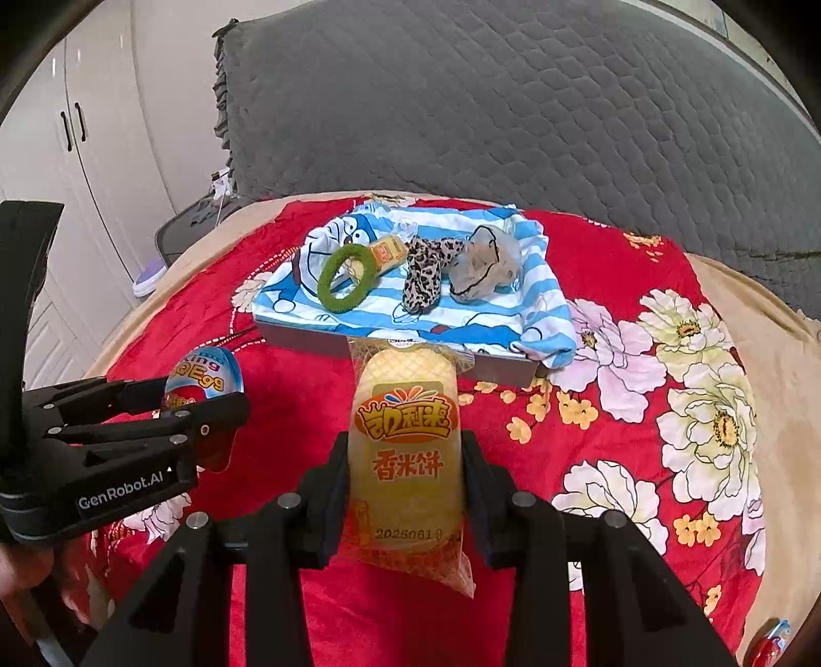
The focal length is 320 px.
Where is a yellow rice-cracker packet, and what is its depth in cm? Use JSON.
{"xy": [406, 510], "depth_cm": 9.5}
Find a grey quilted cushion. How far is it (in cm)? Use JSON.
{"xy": [534, 126], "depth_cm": 45.7}
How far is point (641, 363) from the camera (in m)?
0.260
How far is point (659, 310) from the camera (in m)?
0.296
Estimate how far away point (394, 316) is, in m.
0.351
